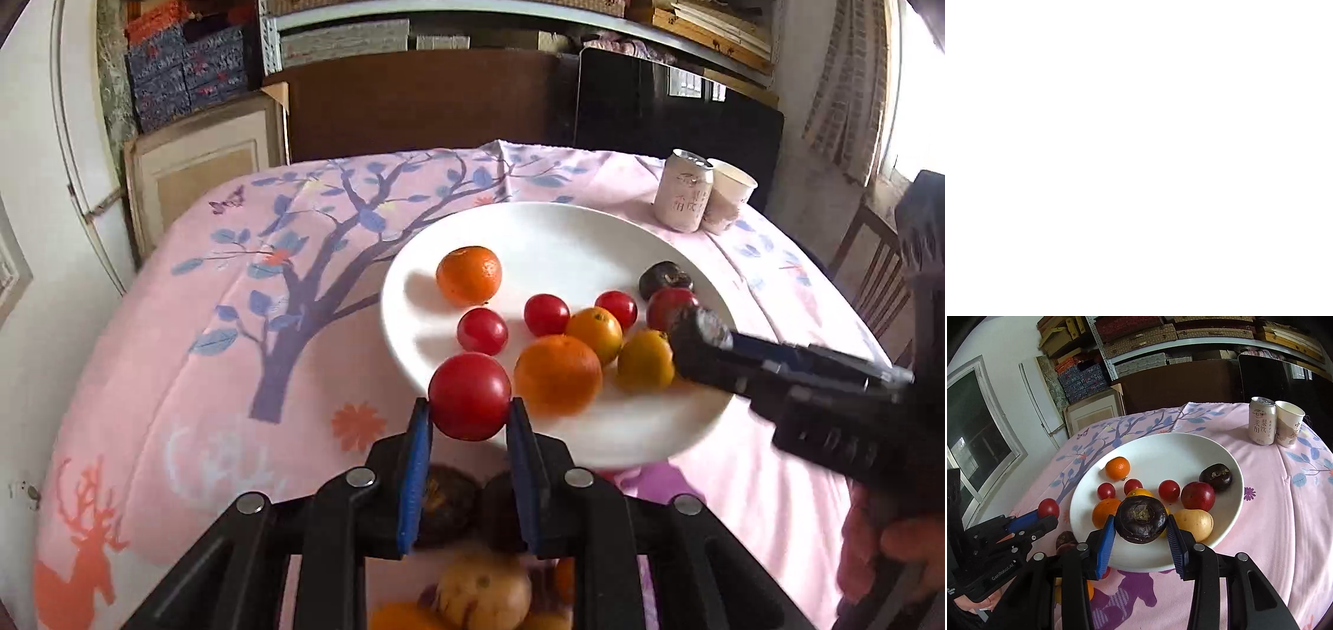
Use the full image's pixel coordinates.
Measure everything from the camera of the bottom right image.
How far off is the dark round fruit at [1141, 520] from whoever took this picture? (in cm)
About 11.0 cm.
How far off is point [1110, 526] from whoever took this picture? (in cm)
About 10.1 cm.
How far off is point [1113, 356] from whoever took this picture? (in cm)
About 86.5 cm.
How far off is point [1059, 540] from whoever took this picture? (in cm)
About 19.0 cm.
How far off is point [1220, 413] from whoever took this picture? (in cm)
About 36.3 cm.
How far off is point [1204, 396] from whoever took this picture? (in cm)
About 85.8 cm.
